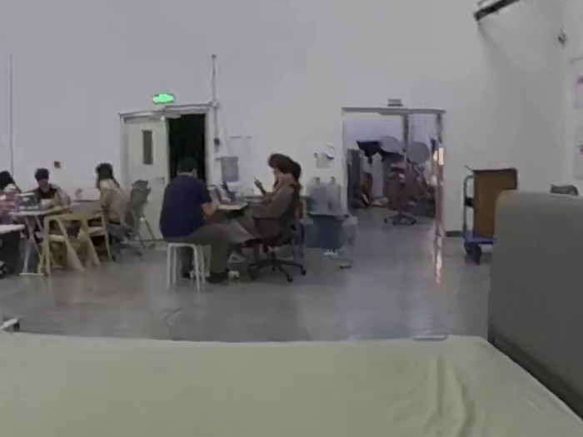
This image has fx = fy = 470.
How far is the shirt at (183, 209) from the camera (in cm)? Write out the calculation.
Actual size: about 58.7 cm
Endpoints: (176, 238), (192, 175)
Size in pixels = sqrt((192 - 176)^2 + (238 - 175)^2) = 65 px
Distance from the camera = focal length * actual size / size in pixels = 470 * 58.7 / 65 = 424.4 cm
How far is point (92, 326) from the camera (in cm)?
342.4
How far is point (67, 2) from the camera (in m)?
6.989
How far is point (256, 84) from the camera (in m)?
7.028
